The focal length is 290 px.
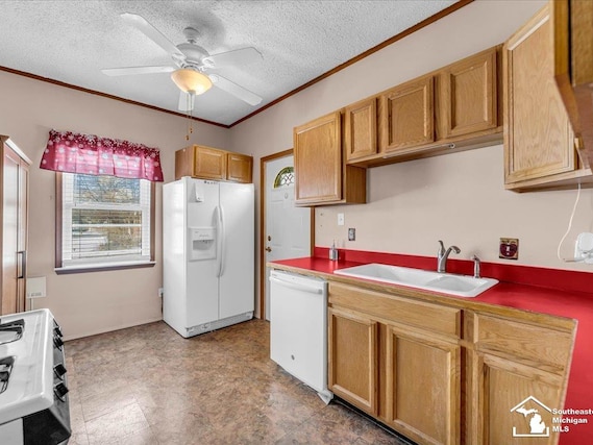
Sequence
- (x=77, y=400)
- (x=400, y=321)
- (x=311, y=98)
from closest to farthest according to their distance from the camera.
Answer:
(x=400, y=321), (x=77, y=400), (x=311, y=98)

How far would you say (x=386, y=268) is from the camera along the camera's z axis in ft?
7.78

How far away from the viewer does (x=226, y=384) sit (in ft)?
7.56

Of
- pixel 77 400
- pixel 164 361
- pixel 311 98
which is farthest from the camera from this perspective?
pixel 311 98

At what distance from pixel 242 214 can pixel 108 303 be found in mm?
1892

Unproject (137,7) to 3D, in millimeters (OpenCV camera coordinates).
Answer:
(-1112, -1493, 1935)

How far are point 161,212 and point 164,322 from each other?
143cm

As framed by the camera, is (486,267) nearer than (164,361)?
Yes

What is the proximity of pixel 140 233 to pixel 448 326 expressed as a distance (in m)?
3.47

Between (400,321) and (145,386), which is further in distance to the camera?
(145,386)

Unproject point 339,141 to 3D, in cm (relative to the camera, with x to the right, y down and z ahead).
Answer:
(35, -68, 240)

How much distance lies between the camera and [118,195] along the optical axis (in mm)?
3366

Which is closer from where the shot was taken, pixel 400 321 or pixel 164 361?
pixel 400 321

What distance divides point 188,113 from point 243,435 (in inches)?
144

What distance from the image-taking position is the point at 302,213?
10.7ft

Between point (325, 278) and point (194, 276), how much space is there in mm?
1782

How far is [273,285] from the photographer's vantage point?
246 cm

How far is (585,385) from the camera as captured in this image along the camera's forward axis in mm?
615

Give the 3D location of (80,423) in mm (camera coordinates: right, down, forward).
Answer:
(-1409, 1313, 1794)

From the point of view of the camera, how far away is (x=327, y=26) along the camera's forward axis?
2.22 m

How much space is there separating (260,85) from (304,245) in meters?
1.85

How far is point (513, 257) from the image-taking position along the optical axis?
1811 mm

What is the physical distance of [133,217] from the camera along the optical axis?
3492mm
